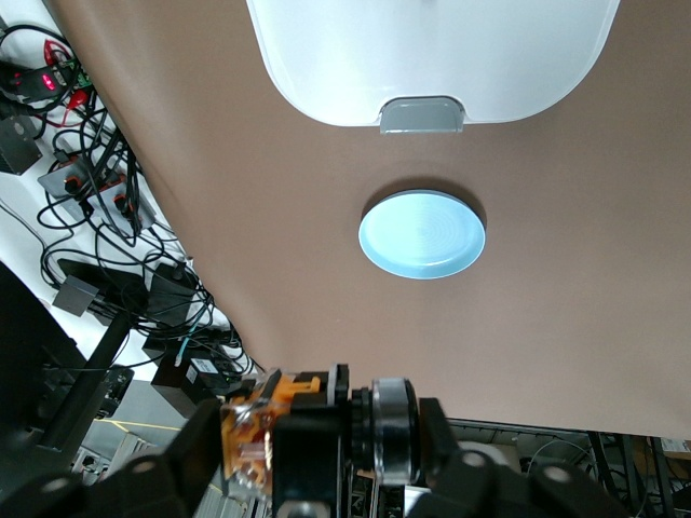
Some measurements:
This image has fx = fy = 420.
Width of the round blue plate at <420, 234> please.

around 19cm

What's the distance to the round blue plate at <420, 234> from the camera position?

around 65cm

